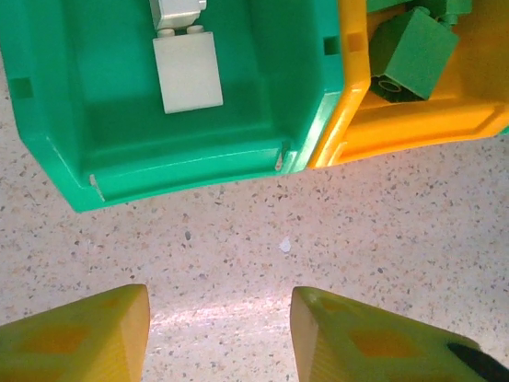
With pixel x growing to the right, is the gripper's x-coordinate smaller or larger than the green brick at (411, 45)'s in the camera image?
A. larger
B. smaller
B. smaller
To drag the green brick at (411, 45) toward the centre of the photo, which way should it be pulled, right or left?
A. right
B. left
B. left
